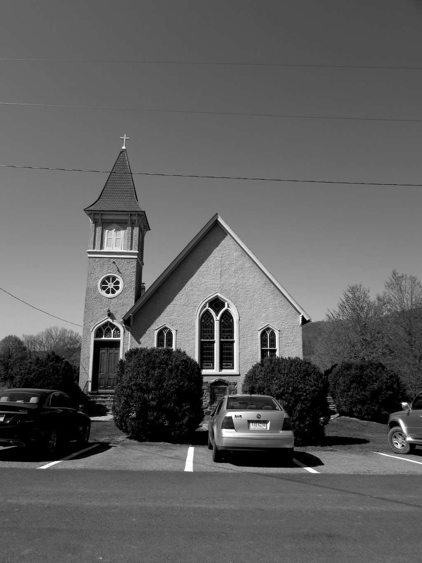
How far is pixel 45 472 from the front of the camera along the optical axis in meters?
7.71

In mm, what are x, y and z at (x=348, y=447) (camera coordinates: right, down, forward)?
(3926, 4744, 12273)

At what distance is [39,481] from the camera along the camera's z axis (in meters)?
6.85

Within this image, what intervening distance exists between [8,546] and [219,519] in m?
2.27

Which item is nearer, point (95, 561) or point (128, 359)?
point (95, 561)

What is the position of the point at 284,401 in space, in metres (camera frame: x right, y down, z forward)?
(2.13, 3.47, 12.47)

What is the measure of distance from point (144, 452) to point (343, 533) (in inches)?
273

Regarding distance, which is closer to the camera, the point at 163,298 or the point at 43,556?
the point at 43,556

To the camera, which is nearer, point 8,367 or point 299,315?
point 299,315

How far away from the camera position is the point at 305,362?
1356 centimetres

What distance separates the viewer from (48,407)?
9.62m

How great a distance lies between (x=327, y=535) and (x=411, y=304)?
116 feet

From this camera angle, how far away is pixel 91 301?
21.6 m

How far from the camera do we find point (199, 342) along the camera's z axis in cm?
1994

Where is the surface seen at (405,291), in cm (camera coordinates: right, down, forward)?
(1665, 85, 3681)

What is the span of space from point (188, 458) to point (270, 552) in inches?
238

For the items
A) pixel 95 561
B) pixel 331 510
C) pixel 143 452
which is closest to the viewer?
pixel 95 561

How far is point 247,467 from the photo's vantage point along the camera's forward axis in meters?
8.68

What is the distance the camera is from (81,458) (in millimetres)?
9367

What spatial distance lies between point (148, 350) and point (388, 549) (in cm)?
982

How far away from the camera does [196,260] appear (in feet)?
67.6

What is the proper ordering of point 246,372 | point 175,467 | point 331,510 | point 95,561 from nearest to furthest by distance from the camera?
1. point 95,561
2. point 331,510
3. point 175,467
4. point 246,372

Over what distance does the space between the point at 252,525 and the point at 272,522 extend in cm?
29
